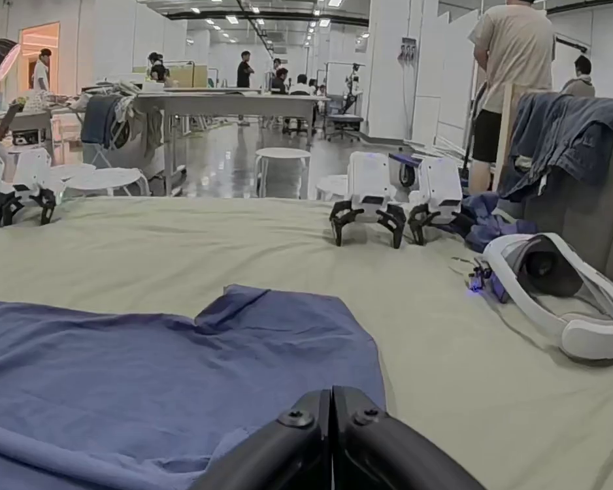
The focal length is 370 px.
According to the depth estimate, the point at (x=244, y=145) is 5.21 m from the camera.
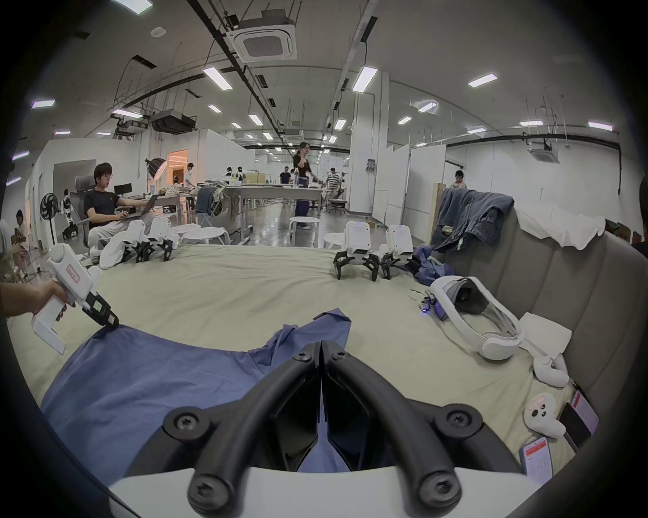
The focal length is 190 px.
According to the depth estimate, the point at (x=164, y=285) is 0.46 m from the camera.
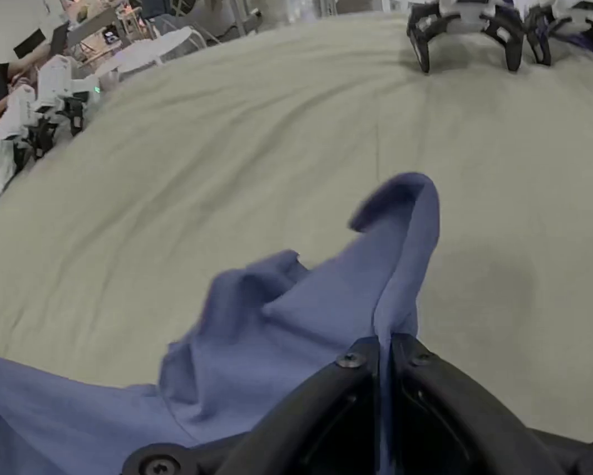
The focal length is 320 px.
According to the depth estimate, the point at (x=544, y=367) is 0.13 m from the camera.
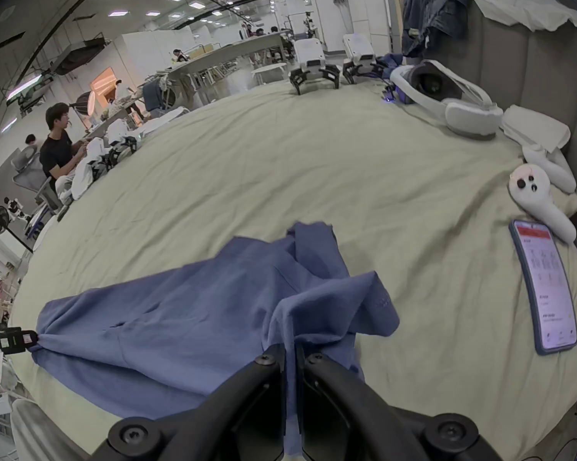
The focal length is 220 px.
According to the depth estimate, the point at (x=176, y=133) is 0.68 m from the camera.
